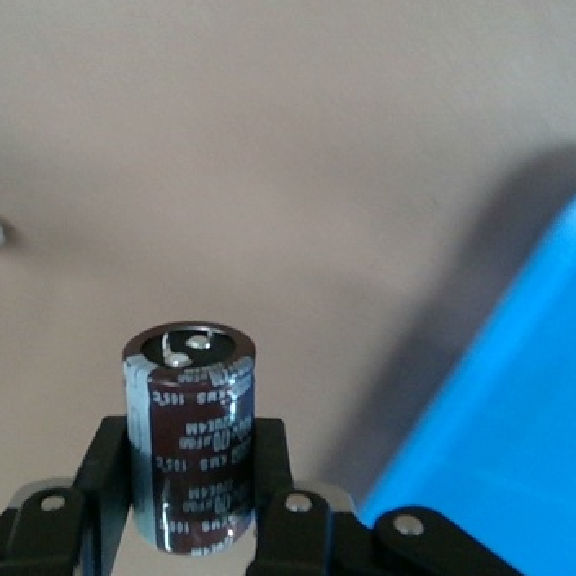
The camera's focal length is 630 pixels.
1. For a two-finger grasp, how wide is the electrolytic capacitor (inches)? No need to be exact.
Close to 1 in.
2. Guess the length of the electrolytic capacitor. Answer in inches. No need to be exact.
Probably 2 in.
